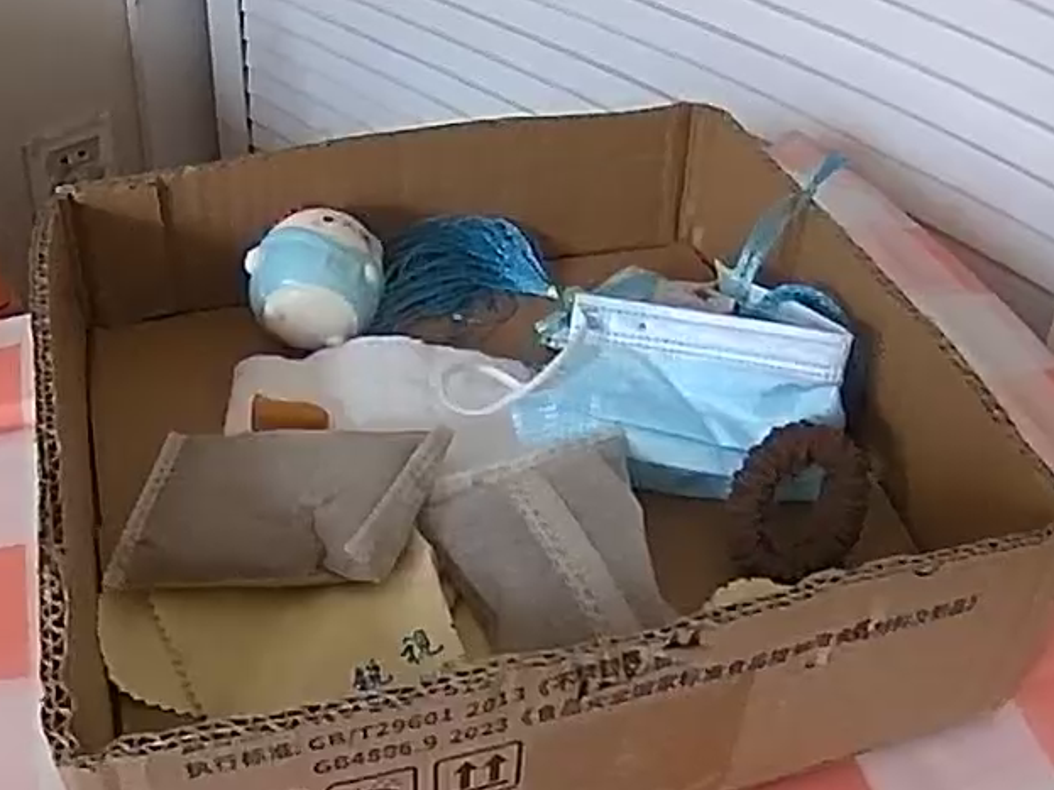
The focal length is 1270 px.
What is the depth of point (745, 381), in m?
0.361
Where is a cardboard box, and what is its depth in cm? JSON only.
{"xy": [391, 787], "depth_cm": 27.3}
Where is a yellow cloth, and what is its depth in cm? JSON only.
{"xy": [222, 650], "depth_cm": 33.2}
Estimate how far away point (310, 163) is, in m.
0.436
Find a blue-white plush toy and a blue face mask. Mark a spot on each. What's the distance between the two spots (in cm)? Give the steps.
Blue-white plush toy: pixel (315, 274), depth ≈ 41.3 cm
Blue face mask: pixel (692, 389), depth ≈ 37.0 cm
Offset in the image plane ≈ 12.2 cm
Depth offset = 41.3 − 37.0 = 4.3 cm
Total distance = √(offset in the image plane² + depth offset²) = √(12.2² + 4.3²) = 12.9 cm
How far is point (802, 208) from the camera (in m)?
0.400
